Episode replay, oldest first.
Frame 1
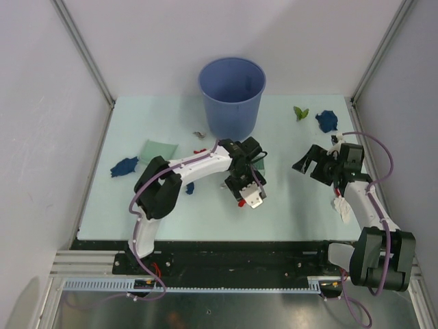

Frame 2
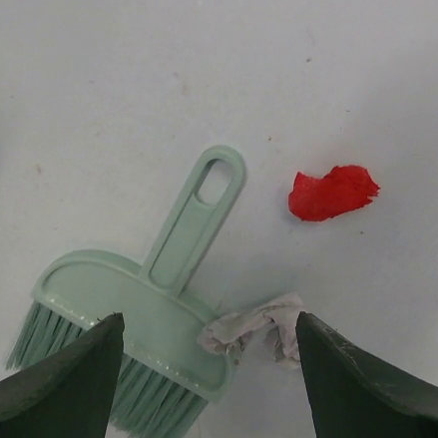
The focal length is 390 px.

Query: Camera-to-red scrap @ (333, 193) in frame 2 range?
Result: ~17.0 cm
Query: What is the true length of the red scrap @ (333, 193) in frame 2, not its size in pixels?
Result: ~3.8 cm
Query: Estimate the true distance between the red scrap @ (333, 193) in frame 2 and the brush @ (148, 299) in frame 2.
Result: ~13.3 cm
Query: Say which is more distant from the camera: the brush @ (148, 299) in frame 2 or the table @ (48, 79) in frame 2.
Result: the brush
